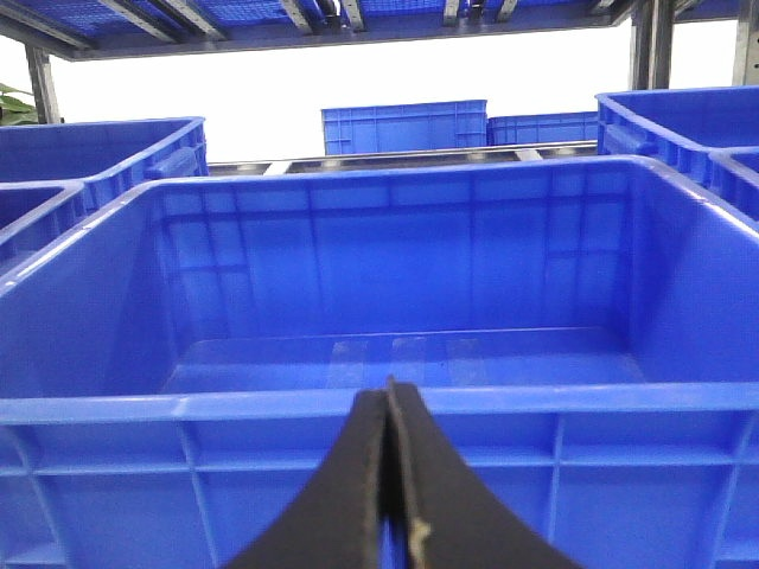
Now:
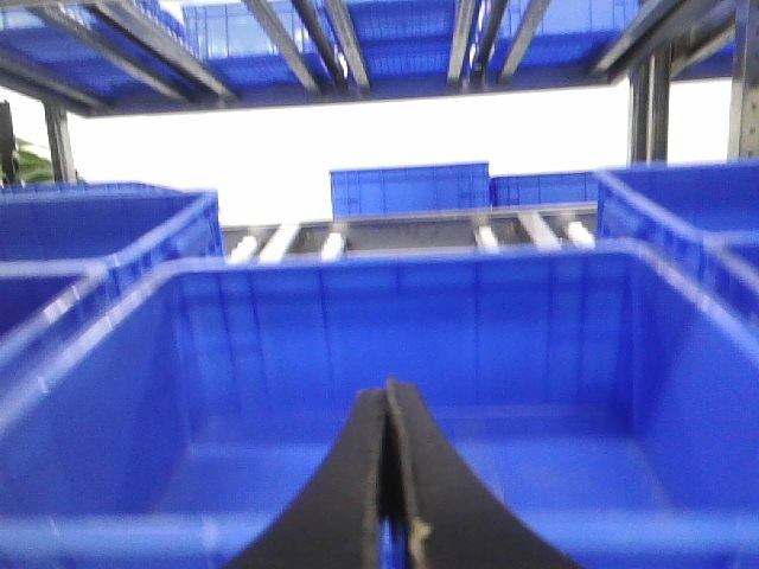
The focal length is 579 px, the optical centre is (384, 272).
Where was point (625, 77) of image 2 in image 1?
[628, 16]
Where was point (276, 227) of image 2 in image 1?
[267, 165]
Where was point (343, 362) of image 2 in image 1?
[333, 281]
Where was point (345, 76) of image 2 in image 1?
[338, 14]
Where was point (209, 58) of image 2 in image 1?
out of view
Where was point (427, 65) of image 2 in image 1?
[423, 3]
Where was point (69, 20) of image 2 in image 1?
out of view
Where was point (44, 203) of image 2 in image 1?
[22, 131]
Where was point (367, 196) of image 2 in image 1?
[360, 136]
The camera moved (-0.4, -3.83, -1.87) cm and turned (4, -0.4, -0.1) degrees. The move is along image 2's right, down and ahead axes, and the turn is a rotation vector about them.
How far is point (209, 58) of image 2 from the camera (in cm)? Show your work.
In image 1: out of view, so can't triangulate
Depth ≈ 169.3 cm
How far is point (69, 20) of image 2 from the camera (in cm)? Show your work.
In image 1: out of view, so can't triangulate
Depth ≈ 134.0 cm
